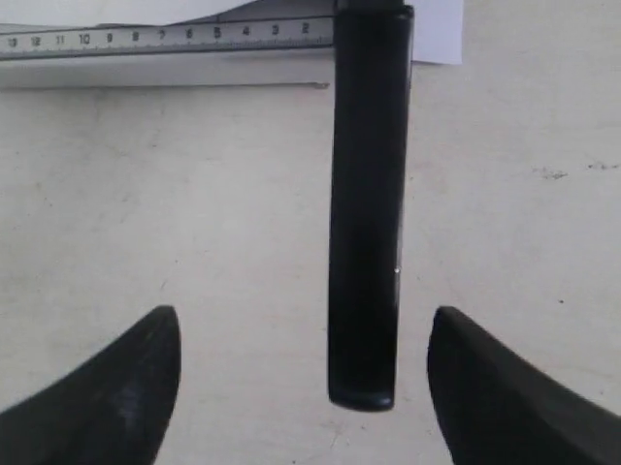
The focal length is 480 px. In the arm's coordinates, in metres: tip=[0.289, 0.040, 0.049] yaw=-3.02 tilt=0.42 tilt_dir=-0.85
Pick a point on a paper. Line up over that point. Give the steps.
Paper: pixel (438, 29)
Going straight down, the gripper lands at: (311, 335)
Error right in the image ≈ 0.034 m
Error up in the image ≈ 0.103 m
Image right, in the arm's axes = (cos(yaw), sin(yaw)) = (cos(-3.02), sin(-3.02)) = (-0.993, -0.121)
Image up, in the arm's axes = (-sin(yaw), cos(yaw)) = (0.121, -0.993)
Move = error right · image right + error up · image up = 0.034 · (-0.993, -0.121) + 0.103 · (0.121, -0.993) = (-0.021, -0.106) m
Target = tip + move = (0.289, 0.040) + (-0.021, -0.106) = (0.268, -0.066) m
Length of the move = √((-0.021)² + (-0.106)²) = 0.108 m
Lined up to begin with (within 0.02 m)? 0.108 ≥ 0.02, so no
